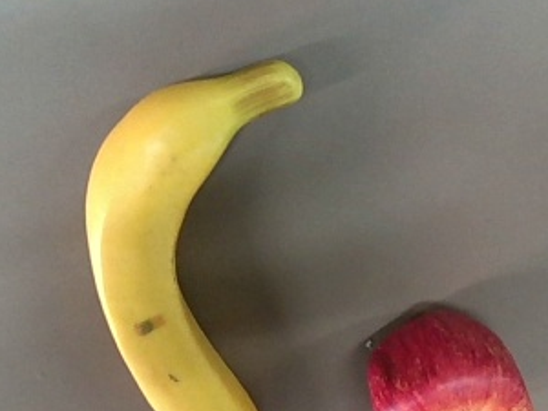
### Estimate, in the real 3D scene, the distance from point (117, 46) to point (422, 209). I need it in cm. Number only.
14.2

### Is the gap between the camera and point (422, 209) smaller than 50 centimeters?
yes

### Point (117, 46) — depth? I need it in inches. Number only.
10.5

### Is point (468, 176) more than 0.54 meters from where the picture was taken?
no

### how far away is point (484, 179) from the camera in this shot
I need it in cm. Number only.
30.5

